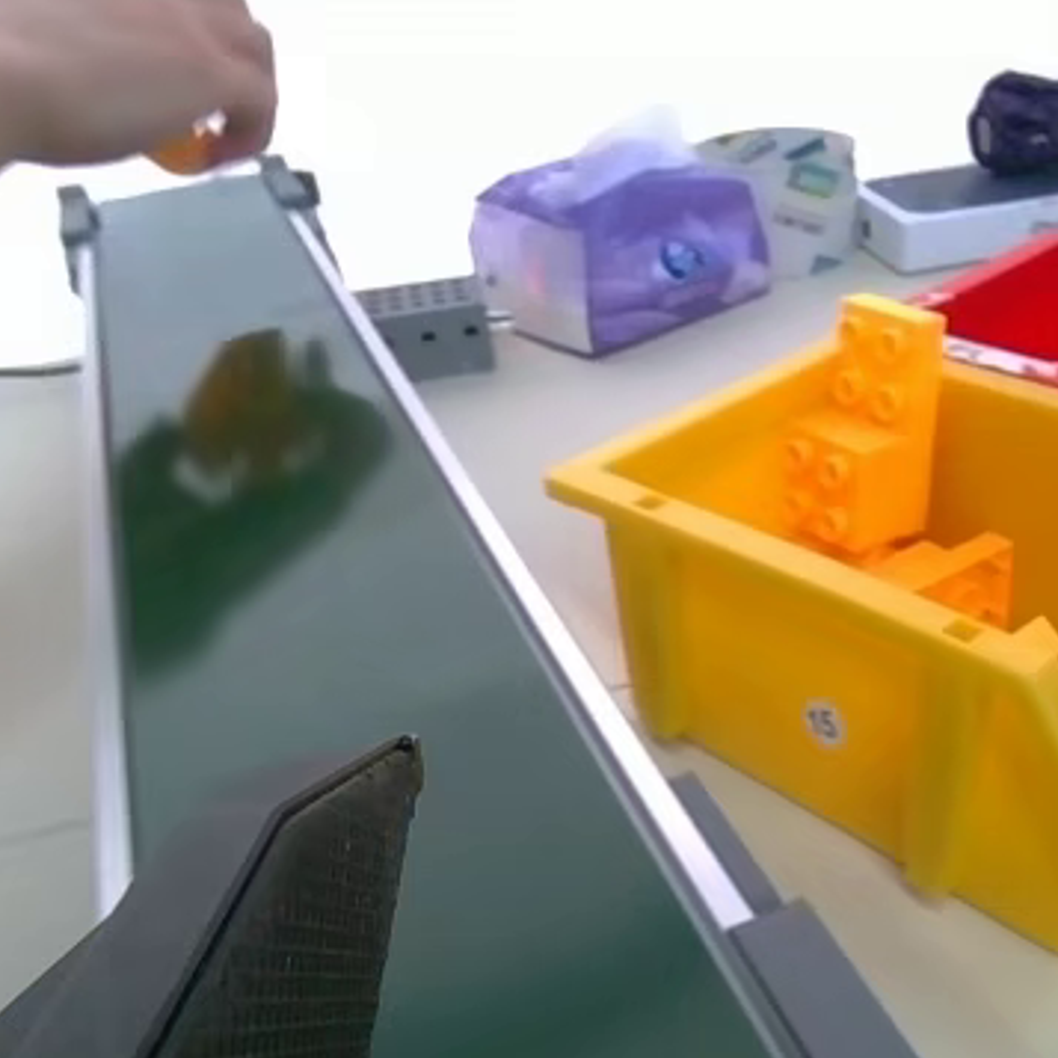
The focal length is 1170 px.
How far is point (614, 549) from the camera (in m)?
0.30
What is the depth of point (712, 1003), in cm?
16.4
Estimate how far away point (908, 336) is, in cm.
32.1
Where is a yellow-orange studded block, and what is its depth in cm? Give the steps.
Position in the image: (860, 451)
Edges: (798, 419), (930, 434)
Apparent size = sqrt((930 - 798)**2 + (434 - 419)**2) = 133 px
Physical size ~ 3.8 cm
Depth = focal length * physical size / apparent size = 1170 * 3.8 / 133 = 33.4 cm
